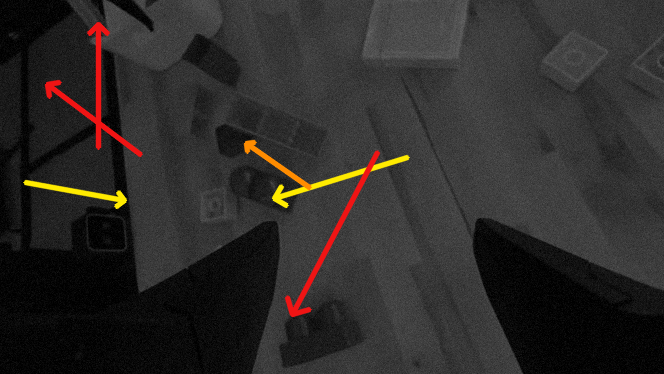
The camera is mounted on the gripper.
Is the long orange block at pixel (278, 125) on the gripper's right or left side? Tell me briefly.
Left, I think.

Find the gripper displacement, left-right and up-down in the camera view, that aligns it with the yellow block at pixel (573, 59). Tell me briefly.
That's 16.1 cm to the right and 4.6 cm up.

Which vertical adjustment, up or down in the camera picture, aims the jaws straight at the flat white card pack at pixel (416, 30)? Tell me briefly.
That's a move up.

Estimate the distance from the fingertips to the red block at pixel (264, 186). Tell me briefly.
24.0 cm away.

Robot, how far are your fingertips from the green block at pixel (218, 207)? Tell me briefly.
Distance is 29.3 cm.

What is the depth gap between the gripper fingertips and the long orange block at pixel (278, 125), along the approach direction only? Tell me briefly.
24.8 cm from the fingertips.

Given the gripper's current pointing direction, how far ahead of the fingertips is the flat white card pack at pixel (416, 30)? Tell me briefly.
26.1 cm along the approach axis.

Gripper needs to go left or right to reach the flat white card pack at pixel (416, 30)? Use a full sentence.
It's right for the flat white card pack at pixel (416, 30).

